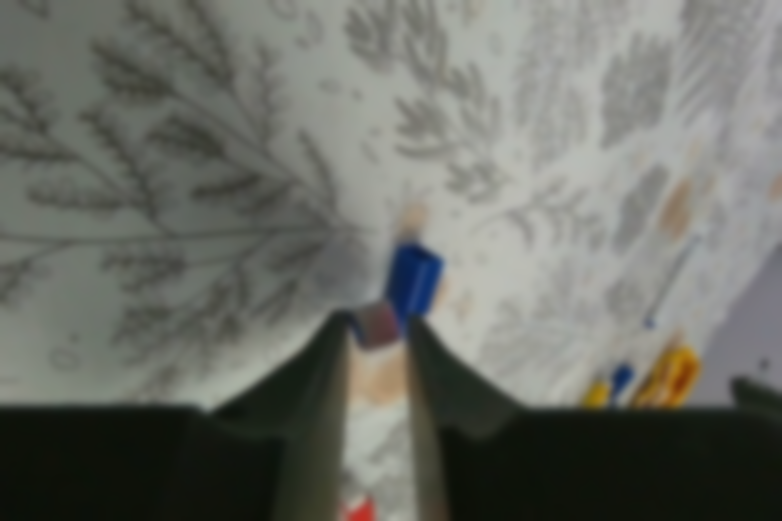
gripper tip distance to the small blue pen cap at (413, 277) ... 21 millimeters.
